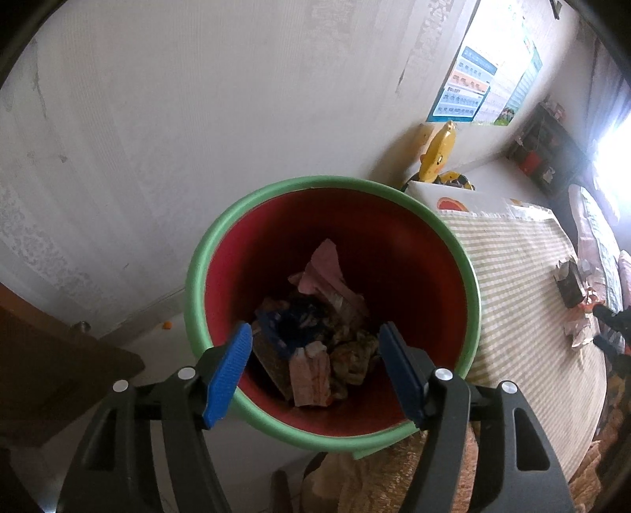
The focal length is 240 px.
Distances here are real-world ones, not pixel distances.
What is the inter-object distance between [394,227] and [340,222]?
6.0 cm

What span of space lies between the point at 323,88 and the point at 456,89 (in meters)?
0.496

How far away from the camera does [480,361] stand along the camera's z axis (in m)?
0.192

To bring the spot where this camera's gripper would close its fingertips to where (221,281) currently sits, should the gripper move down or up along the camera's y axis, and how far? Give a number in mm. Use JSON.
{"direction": "up", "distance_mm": 21}

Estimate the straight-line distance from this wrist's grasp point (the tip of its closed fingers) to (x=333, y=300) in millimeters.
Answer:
163

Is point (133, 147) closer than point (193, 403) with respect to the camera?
No

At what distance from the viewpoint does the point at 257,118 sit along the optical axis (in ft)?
0.997

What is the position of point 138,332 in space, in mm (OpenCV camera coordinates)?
(-481, 181, 508)

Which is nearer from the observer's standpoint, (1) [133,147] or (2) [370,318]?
(1) [133,147]

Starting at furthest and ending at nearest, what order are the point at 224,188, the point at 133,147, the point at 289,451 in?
the point at 289,451 → the point at 224,188 → the point at 133,147

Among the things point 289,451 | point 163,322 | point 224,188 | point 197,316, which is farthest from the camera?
point 163,322

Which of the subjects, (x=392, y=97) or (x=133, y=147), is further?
(x=392, y=97)

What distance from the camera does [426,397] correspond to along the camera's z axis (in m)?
0.066

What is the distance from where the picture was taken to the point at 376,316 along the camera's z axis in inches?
13.44

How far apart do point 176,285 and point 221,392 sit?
0.510 meters

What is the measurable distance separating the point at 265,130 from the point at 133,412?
1.256 feet

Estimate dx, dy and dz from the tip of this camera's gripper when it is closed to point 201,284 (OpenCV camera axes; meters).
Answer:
(-0.076, -0.022, 0.019)

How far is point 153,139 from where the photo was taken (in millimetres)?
227

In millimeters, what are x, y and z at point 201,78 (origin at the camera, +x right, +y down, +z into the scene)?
(-137, -224, 200)

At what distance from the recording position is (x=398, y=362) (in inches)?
3.31

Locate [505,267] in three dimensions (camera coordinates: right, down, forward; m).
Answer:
(0.261, 0.002, 0.258)

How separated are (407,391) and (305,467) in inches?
23.39

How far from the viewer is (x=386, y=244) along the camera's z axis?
0.884 ft

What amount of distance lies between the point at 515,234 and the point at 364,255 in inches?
10.80

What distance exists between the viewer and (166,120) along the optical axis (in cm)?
21.9

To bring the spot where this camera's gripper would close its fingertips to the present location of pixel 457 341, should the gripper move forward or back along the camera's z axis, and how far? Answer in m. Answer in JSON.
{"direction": "forward", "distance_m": 0.049}

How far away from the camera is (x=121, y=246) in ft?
1.024
